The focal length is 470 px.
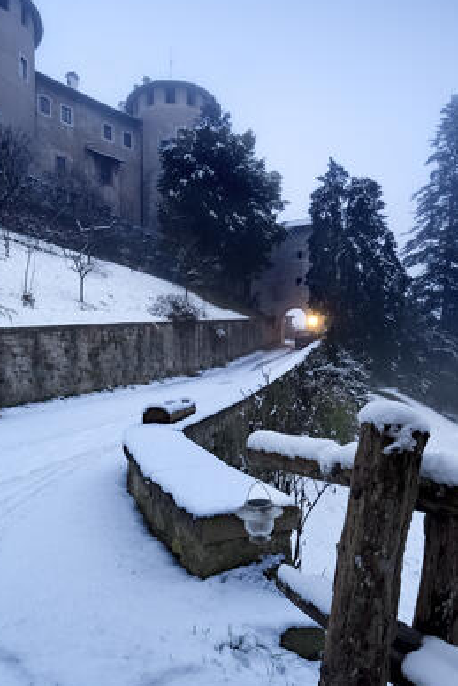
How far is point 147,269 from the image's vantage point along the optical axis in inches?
1104

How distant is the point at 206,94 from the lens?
41351mm

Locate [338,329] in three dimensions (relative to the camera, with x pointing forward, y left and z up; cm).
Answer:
(2409, -552, 55)

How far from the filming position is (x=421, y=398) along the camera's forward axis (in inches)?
1140

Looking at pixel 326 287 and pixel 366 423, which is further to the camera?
pixel 326 287

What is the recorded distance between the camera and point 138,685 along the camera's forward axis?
2482mm

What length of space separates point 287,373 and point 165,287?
16175 mm

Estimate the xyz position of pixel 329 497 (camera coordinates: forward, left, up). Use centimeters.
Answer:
(949, -211, -325)

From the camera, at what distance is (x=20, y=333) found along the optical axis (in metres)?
11.2

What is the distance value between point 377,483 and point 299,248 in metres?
37.8

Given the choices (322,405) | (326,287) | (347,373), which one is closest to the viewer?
(322,405)

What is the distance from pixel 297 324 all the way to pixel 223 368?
81.5ft

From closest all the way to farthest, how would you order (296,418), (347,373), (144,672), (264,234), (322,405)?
1. (144,672)
2. (296,418)
3. (322,405)
4. (347,373)
5. (264,234)

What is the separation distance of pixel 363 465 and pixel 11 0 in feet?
128

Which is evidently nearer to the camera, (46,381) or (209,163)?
(46,381)

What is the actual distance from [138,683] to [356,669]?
161 cm

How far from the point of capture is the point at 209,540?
3.65 m

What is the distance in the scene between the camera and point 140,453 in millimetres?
5256

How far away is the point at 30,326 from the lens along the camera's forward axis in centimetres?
1264

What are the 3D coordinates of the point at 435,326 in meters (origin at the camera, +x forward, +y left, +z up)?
(29.07, -12.48, 0.86)

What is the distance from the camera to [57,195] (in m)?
27.8

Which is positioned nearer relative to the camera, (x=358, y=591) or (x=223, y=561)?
(x=358, y=591)

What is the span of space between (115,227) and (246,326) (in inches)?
383
